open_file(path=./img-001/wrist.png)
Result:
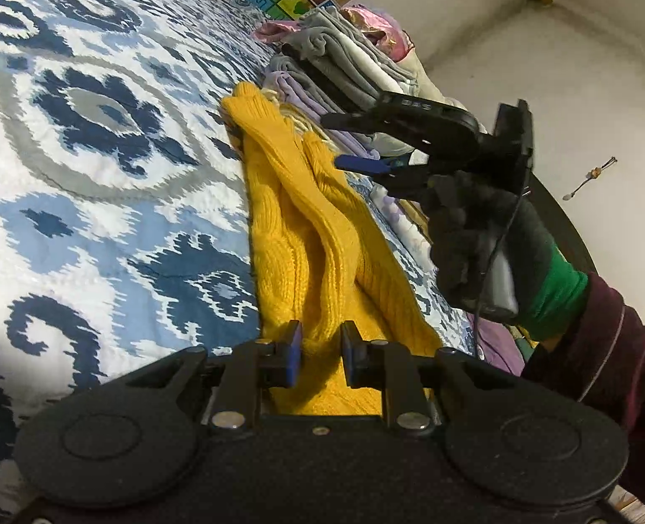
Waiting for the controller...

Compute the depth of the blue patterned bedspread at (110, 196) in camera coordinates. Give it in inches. Roughly 4.8 inches from the viewpoint.
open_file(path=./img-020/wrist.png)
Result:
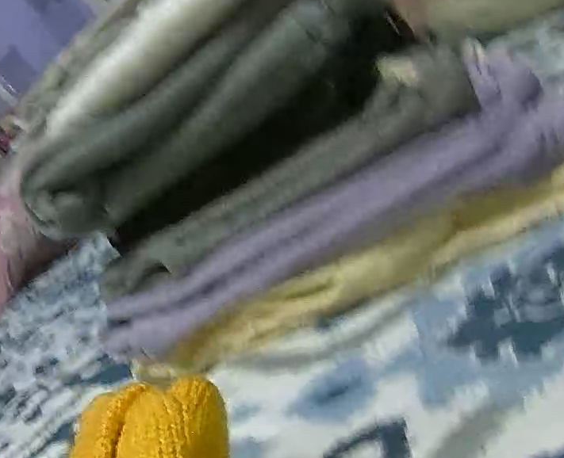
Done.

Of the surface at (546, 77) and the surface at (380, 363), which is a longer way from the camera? It would be the surface at (546, 77).
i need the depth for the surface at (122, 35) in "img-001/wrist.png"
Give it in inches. About 7.8 inches from the camera.
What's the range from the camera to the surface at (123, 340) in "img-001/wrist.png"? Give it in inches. It's 3.9 inches away.
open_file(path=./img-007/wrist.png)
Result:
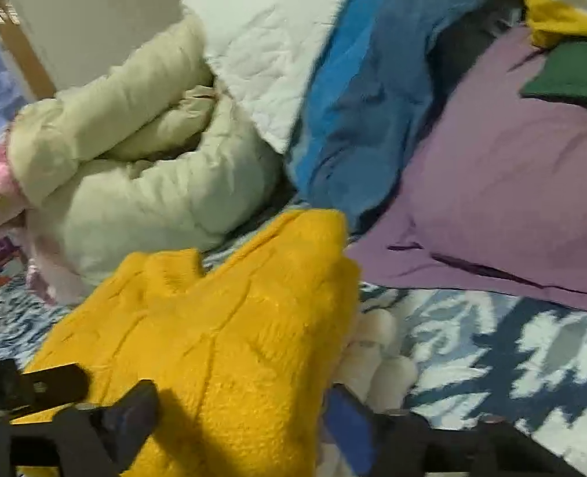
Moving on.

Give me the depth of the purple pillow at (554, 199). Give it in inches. That's 10.6 inches.
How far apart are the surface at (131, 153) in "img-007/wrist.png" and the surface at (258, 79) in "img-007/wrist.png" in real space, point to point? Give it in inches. The distance is about 9.1 inches.
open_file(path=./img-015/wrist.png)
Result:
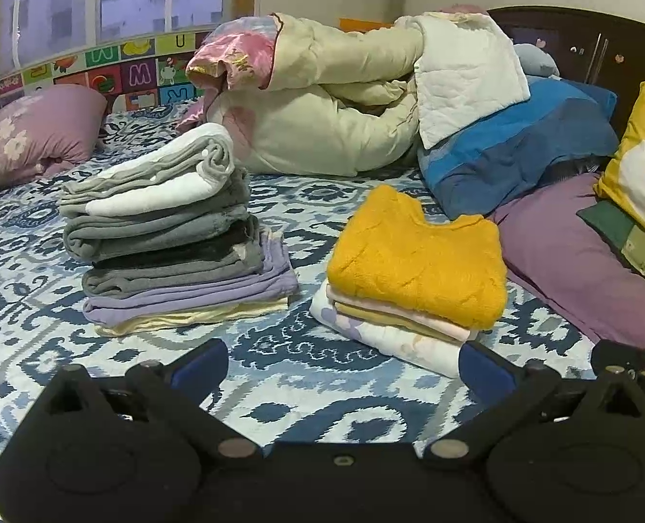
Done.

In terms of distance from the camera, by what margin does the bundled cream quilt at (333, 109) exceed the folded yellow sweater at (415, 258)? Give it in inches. Something like 13.8 inches.
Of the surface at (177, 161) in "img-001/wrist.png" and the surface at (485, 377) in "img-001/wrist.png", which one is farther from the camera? My answer is the surface at (177, 161) in "img-001/wrist.png".
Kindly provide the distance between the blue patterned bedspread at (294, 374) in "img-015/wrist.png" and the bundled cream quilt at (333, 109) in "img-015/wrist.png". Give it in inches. The distance is about 22.0 inches.
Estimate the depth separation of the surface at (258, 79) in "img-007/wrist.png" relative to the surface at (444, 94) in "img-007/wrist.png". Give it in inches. 8.6 inches farther.
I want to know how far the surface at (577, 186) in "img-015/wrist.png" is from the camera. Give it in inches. It's about 22.2 inches away.
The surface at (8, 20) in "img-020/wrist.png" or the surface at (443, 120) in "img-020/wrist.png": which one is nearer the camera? The closer one is the surface at (443, 120) in "img-020/wrist.png".
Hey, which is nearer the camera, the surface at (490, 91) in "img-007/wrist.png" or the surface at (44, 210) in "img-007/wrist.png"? It's the surface at (490, 91) in "img-007/wrist.png".
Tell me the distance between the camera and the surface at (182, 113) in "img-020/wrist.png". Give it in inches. The surface at (182, 113) in "img-020/wrist.png" sits about 12.1 inches away.
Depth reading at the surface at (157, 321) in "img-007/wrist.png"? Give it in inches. The depth is 8.1 inches.
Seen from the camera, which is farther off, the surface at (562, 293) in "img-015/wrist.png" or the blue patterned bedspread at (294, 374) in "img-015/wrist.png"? I'd go with the surface at (562, 293) in "img-015/wrist.png".
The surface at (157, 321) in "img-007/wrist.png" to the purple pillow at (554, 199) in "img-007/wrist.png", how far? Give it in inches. That's roughly 10.8 inches.
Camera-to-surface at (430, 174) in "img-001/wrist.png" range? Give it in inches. The camera is 9.8 inches from the surface at (430, 174) in "img-001/wrist.png".
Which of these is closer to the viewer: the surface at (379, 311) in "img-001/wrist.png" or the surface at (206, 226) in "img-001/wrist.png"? Looks like the surface at (206, 226) in "img-001/wrist.png".
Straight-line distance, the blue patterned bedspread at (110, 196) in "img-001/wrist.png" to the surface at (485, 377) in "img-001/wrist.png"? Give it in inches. Roughly 6.7 inches in a straight line.
